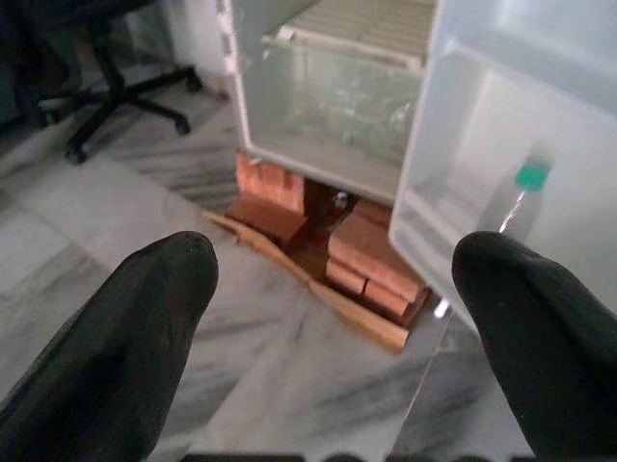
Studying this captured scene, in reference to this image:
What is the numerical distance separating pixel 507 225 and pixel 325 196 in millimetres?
557

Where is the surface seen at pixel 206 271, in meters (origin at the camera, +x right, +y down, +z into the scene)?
(-0.026, 0.011, 0.097)

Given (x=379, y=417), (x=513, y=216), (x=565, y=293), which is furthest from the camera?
(x=379, y=417)

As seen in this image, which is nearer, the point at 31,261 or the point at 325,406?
the point at 325,406

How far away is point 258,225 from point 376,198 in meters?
0.306

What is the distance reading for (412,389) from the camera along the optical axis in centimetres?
76.3

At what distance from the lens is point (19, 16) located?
2.804 ft

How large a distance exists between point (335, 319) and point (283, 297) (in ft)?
0.417

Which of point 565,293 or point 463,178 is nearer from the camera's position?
point 565,293

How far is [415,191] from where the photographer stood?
1.813ft

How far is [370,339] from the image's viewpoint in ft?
2.719

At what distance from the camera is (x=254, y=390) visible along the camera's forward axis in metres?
0.764

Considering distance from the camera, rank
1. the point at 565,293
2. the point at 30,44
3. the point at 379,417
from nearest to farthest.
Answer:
the point at 565,293
the point at 379,417
the point at 30,44

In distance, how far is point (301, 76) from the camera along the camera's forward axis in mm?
794

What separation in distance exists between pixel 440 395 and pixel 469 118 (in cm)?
53.4

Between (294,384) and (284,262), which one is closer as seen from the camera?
(294,384)

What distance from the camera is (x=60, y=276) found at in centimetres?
93.3

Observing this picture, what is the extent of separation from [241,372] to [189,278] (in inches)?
30.02

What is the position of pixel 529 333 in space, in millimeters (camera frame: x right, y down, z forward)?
(39, 19, 71)

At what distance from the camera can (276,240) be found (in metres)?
0.940

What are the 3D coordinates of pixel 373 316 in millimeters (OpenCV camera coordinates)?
(120, 173, 785)

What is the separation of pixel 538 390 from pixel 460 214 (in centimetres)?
50.4

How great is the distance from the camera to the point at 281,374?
78.3cm
